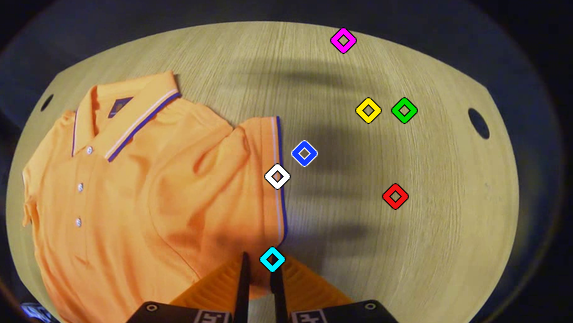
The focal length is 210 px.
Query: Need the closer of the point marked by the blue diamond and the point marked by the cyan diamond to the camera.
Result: the point marked by the cyan diamond
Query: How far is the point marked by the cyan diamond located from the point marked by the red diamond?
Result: roughly 12.1 cm
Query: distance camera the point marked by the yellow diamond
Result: roughly 18.7 cm
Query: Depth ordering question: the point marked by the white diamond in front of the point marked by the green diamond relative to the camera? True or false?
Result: true
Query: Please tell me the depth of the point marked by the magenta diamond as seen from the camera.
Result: roughly 23.1 cm
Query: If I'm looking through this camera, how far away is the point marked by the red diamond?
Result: roughly 16.0 cm
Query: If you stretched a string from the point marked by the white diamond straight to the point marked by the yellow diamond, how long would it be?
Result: roughly 12.2 cm
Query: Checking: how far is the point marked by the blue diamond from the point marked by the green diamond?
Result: roughly 13.7 cm
